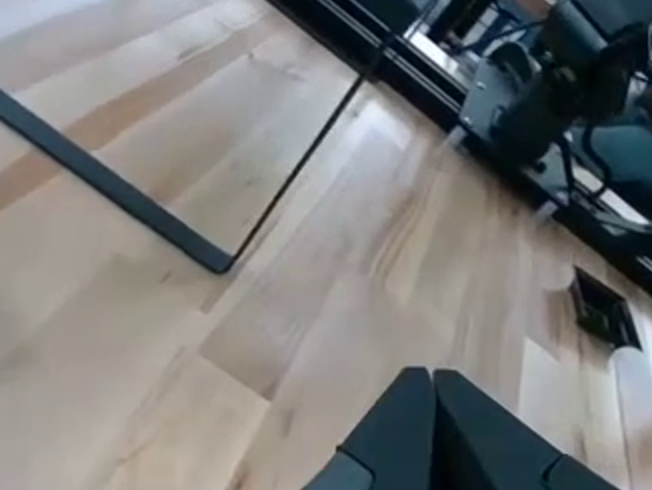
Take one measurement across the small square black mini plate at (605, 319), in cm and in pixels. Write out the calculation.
Actual size ~ 6.4 cm
Opposite edges: (571, 292), (637, 334)
Apparent size = sqrt((637 - 571)**2 + (334 - 292)**2) = 78 px
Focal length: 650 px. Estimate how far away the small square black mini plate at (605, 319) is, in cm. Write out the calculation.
Depth = focal length * actual size / apparent size = 650 * 6.4 / 78 = 53.3 cm
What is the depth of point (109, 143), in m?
0.32
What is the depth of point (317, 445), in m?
0.28
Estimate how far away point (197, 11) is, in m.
0.46
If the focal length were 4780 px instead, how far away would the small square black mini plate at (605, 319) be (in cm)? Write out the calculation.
Depth = focal length * actual size / apparent size = 4780 * 6.4 / 78 = 392.2 cm
